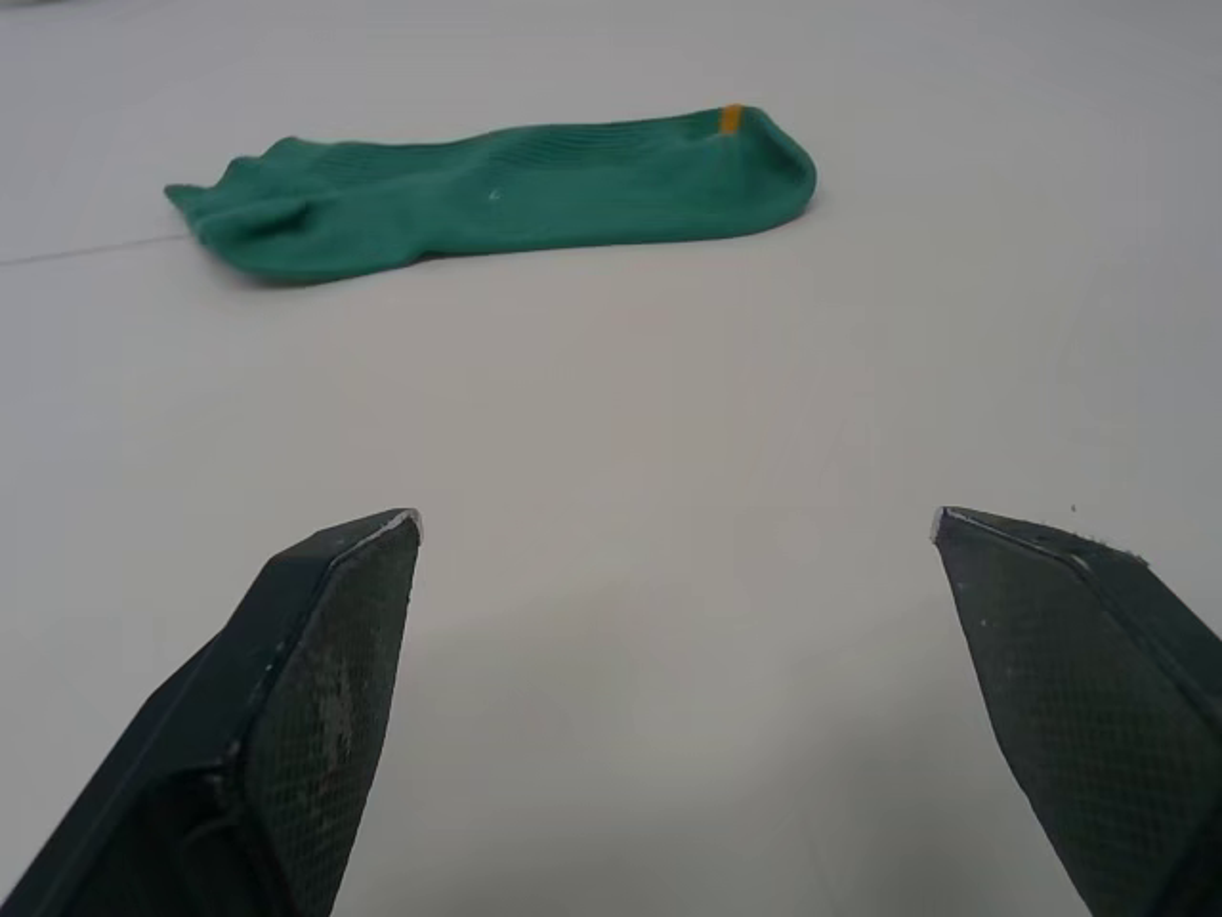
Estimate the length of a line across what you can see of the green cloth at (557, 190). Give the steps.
True size ~ 22.3 cm
Edge pixels: (185, 218), (814, 172)
Apparent size = sqrt((814 - 185)**2 + (218 - 172)**2) = 631 px
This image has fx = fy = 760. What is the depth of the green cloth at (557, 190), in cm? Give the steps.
Distance from the camera = focal length * true size / apparent size = 760 * 22.3 / 631 = 26.9 cm
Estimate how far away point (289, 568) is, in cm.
7.2
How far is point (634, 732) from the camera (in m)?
0.123
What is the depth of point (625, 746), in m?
0.121
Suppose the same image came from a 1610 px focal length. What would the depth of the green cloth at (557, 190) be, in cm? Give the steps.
Distance from the camera = focal length * true size / apparent size = 1610 * 22.3 / 631 = 56.9 cm
